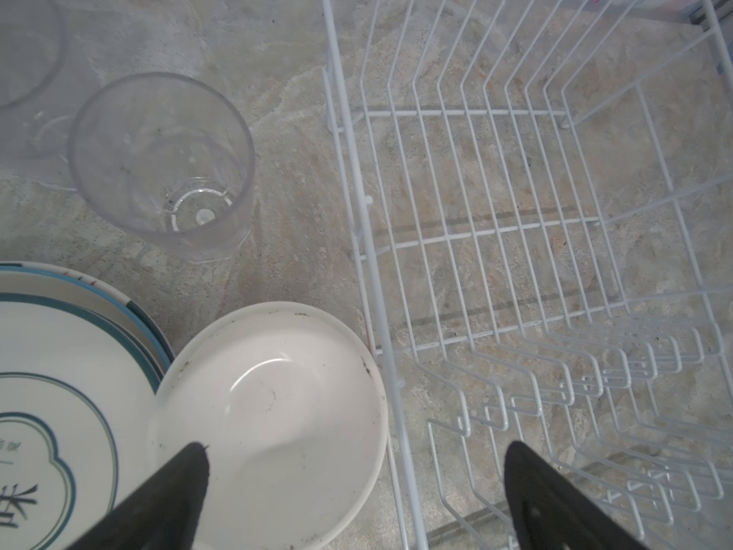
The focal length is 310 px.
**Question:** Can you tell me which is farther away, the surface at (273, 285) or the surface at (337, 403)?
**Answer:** the surface at (273, 285)

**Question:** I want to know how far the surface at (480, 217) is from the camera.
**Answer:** about 12 inches

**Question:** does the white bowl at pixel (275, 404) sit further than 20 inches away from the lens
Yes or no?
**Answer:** no

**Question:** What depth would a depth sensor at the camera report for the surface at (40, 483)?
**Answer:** about 6 inches

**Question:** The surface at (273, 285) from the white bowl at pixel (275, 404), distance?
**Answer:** about 3 inches

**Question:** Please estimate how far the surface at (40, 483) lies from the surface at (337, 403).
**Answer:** about 6 inches

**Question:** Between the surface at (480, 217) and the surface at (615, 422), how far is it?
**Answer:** about 9 inches

